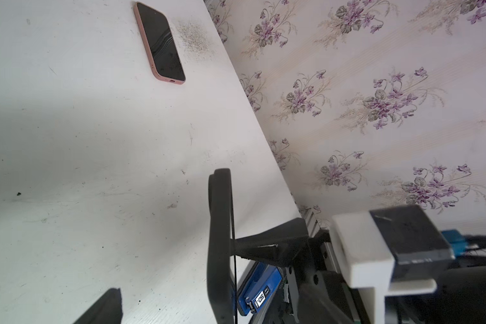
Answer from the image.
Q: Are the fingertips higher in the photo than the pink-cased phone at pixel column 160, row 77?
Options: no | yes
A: no
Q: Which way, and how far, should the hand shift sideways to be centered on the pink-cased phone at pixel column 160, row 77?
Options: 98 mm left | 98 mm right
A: 98 mm left
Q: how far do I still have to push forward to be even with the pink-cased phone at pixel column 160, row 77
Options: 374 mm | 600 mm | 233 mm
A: 374 mm
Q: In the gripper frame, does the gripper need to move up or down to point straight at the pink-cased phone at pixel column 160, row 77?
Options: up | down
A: up
